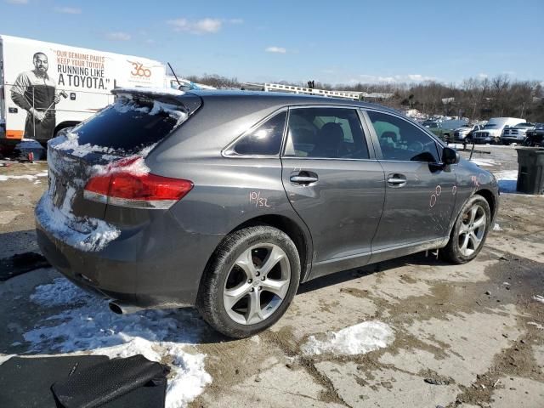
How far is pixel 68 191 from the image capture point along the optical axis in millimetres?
2852

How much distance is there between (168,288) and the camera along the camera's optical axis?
8.88 ft

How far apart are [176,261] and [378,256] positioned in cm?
198

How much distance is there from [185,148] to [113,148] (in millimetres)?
459

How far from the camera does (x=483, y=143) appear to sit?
113ft

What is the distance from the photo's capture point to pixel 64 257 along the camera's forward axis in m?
2.77

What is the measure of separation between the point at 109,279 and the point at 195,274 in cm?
51

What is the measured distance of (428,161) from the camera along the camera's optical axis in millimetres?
4258

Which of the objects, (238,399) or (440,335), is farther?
(440,335)

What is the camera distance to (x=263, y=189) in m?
2.94

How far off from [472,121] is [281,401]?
86415 mm

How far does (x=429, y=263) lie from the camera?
499 centimetres

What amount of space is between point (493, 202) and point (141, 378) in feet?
14.5

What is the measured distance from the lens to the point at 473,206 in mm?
4863

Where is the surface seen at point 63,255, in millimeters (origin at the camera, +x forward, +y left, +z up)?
(2771, 1316, -324)

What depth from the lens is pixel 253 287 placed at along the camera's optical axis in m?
3.05

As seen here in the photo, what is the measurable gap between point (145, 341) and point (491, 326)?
107 inches

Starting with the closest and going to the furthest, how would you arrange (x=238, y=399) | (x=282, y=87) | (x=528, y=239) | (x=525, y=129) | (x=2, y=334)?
(x=238, y=399)
(x=2, y=334)
(x=282, y=87)
(x=528, y=239)
(x=525, y=129)

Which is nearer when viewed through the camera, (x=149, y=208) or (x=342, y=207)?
(x=149, y=208)

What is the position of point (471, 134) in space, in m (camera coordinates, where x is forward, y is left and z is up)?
(35.25, -15.99, 5.56)

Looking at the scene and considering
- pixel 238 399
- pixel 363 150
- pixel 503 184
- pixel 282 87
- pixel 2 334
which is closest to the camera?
pixel 238 399

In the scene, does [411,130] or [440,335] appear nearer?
[440,335]

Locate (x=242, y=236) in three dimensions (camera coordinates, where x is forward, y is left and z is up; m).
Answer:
(2.87, 0.19, -0.21)
